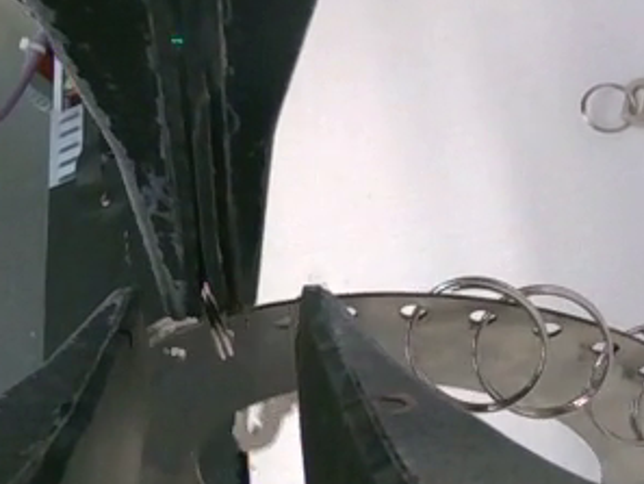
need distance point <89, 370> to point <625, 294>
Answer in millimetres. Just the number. 343
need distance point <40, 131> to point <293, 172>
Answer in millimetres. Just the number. 212
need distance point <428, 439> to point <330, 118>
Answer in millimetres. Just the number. 433
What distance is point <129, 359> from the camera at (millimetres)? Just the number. 119
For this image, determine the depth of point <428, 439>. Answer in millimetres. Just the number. 89
